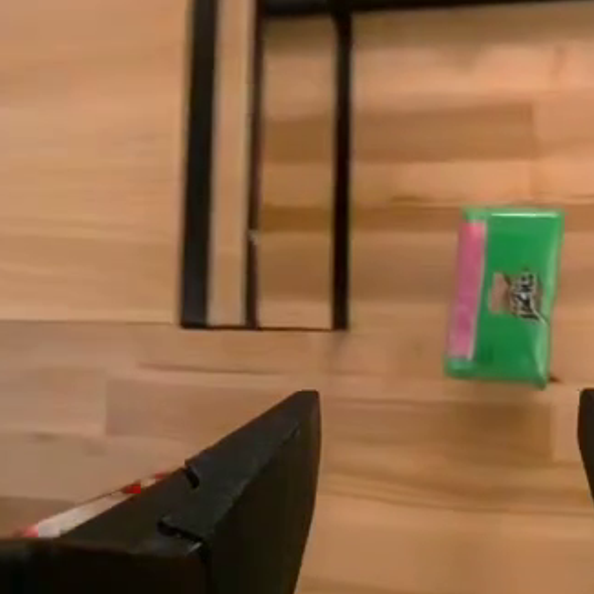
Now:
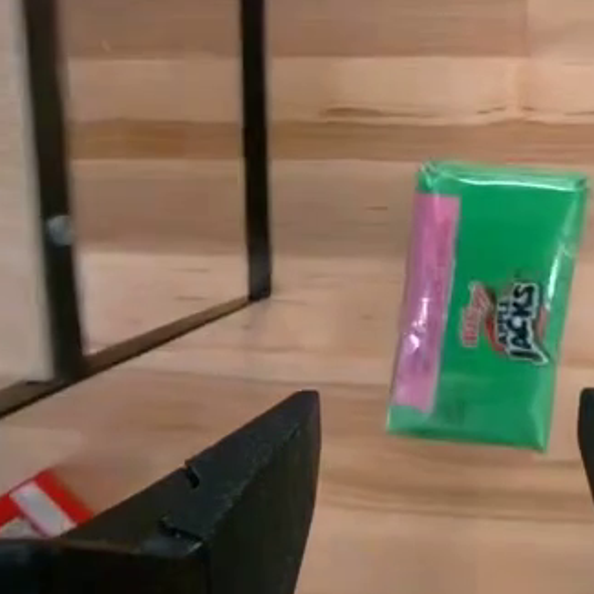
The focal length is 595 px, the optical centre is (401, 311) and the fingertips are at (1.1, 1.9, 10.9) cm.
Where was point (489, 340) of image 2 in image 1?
[507, 309]
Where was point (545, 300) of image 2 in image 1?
[541, 284]
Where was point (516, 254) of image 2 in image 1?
[523, 255]
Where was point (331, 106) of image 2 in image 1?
[395, 195]
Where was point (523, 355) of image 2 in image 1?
[528, 317]
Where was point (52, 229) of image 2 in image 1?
[251, 236]
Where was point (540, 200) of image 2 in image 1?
[537, 223]
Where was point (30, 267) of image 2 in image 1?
[237, 257]
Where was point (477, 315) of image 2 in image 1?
[499, 293]
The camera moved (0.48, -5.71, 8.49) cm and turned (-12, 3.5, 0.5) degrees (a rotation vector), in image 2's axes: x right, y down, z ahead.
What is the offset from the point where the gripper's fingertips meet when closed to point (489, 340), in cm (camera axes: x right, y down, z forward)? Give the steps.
Same point in image 1: (507, 309)
Lens distortion: small
Corrected for the turn = (507, 309) rotated by (12, -3.5, -0.5) degrees = (471, 182)
Disparity in y = 182 - 340 = -158 px
Pixels from centre = 182 - 311 = -129 px
Depth = (focal length * move down - pixels from centre * move ahead) / disparity = (595 * (-5.71) - (-129) * 8.49) / (-158) = (-3397.45 - (-1095.21)) / (-158) = -2302.24 / (-158) = 14.6 cm
Right of the camera = (x - centre x) * depth / focal length = (489 - 401) * 14.6 / 595 = 2.2 cm
Down from the camera = (y - centre y) * depth / focal length = (340 - 311) * 14.6 / 595 = 0.7 cm
From the fingertips = (right, down, depth) - fingertips = (2.2, 0.7, 14.6) - (1.1, 1.9, 10.9) = (1.1, -1.2, 3.7) cm
Would closing now pinch that exact spot? no
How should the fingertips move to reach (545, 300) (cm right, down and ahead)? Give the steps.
Same point in image 1: (541, 284)
Lens distortion: small
Corrected for the turn = (541, 284) rotated by (12, -3.5, -0.5) degrees = (506, 156)
Disparity in y = 156 - 300 = -144 px
Pixels from centre = 156 - 311 = -155 px
Depth = (focal length * move down - pixels from centre * move ahead) / disparity = (595 * (-5.71) - (-155) * 8.49) / (-144) = (-3397.45 - (-1315.95)) / (-144) = -2081.5 / (-144) = 14.5 cm
Right of the camera = (x - centre x) * depth / focal length = (545 - 401) * 14.5 / 595 = 3.5 cm
Down from the camera = (y - centre y) * depth / focal length = (300 - 311) * 14.5 / 595 = -0.3 cm
From the fingertips = (right, down, depth) - fingertips = (3.5, -0.3, 14.5) - (1.1, 1.9, 10.9) = (2.4, -2.2, 3.6) cm
Would closing now pinch that exact spot? no
